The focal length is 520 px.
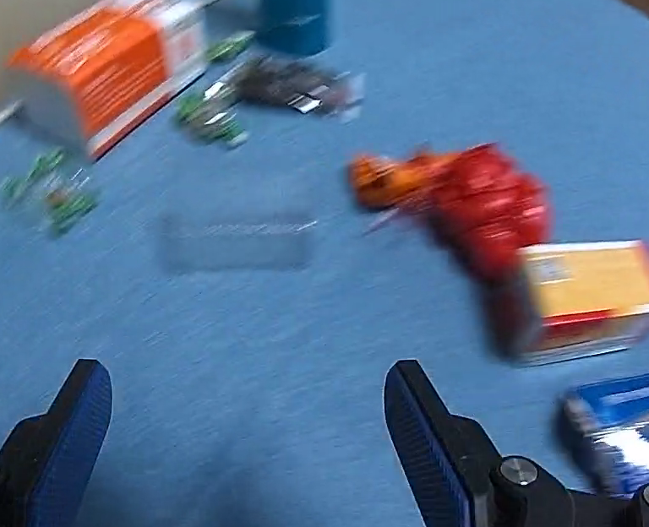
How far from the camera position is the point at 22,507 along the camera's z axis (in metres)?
0.064

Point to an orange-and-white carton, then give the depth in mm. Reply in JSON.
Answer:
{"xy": [111, 67], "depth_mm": 289}

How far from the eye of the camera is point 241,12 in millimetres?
454

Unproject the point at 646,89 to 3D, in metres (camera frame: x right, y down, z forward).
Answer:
(0.342, -0.170, 0.439)

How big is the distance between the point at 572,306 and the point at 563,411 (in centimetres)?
5.5

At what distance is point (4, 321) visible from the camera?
244mm

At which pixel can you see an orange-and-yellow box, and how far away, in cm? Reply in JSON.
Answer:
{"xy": [588, 299], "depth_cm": 23.5}

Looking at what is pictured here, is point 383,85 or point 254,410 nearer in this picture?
point 254,410

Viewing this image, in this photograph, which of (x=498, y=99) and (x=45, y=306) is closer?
(x=45, y=306)

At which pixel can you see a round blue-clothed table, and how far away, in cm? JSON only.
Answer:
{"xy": [330, 502], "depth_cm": 21.0}

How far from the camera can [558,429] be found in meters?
0.234

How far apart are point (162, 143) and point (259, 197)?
0.085 metres

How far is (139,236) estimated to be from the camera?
0.943ft

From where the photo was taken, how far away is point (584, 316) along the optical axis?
23.0 cm

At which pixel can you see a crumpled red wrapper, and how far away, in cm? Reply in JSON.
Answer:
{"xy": [487, 198], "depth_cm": 27.0}

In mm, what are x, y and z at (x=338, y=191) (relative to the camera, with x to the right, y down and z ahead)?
(9, -44, 318)

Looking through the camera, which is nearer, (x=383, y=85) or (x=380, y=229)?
(x=380, y=229)

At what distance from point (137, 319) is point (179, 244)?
0.053m

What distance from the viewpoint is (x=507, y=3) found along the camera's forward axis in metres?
0.518

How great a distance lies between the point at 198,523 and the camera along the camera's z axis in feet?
0.652

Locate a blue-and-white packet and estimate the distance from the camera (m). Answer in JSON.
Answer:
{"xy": [639, 434], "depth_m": 0.217}

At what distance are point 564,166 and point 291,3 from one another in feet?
0.793
